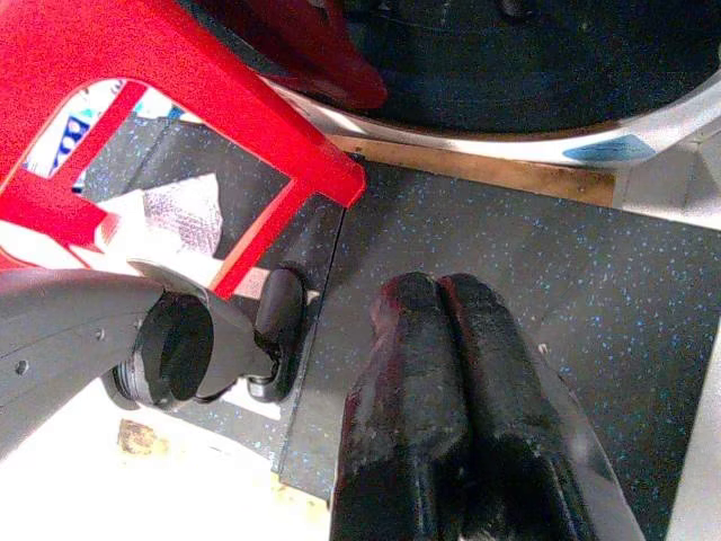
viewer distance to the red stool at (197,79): 13.6 in
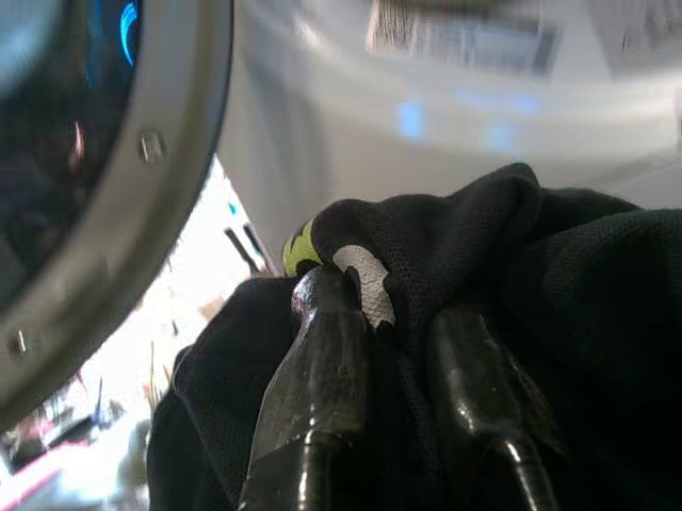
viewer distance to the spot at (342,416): 2.4 in
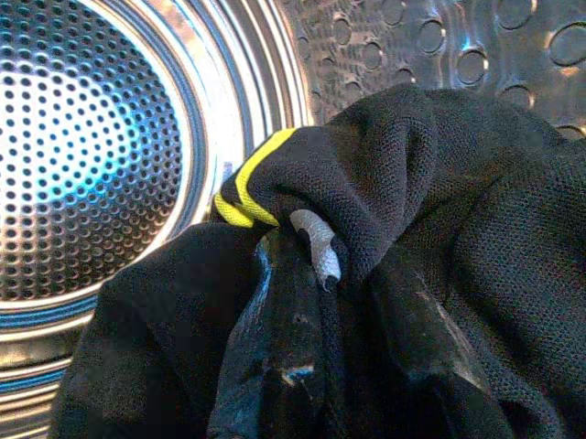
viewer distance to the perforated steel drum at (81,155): 16.3 in
